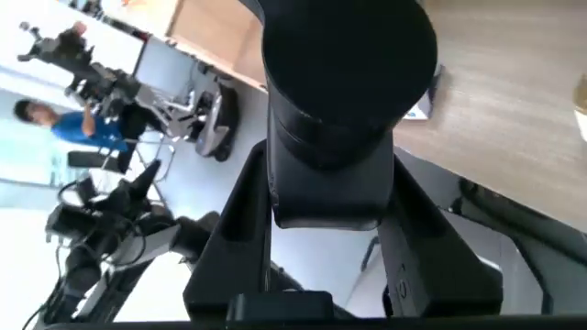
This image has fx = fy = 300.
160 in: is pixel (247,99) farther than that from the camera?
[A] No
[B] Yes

A

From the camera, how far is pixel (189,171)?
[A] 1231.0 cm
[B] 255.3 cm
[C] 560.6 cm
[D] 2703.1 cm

B

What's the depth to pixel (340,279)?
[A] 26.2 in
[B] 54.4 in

B

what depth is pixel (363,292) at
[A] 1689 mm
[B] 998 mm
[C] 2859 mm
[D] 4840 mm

B

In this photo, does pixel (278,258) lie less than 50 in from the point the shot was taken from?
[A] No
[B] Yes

A

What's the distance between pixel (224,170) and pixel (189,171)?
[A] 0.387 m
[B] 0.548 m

B

